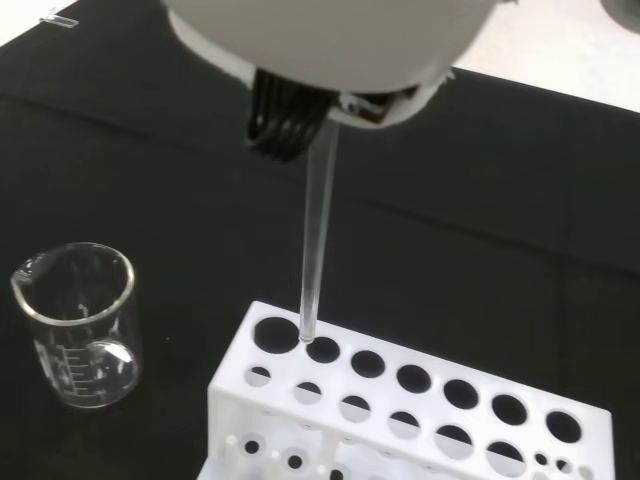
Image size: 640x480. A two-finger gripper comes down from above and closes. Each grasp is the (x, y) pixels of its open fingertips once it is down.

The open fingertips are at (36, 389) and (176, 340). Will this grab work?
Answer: No

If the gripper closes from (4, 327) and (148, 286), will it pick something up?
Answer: Yes

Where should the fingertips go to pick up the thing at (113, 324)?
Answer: [[3, 326], [151, 290]]

